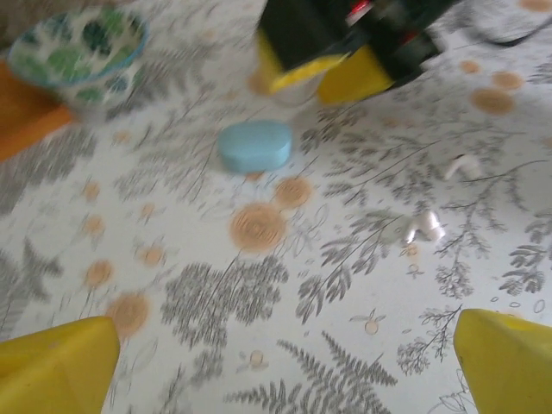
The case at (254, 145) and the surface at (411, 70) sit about 13.0 cm from each other.
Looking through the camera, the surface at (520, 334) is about 7.1 cm away.
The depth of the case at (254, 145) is 26.4 cm.
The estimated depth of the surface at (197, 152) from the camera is 29.7 cm.
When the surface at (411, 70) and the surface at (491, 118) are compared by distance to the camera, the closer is the surface at (411, 70).
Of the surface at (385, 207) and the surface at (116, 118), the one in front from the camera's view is the surface at (385, 207).
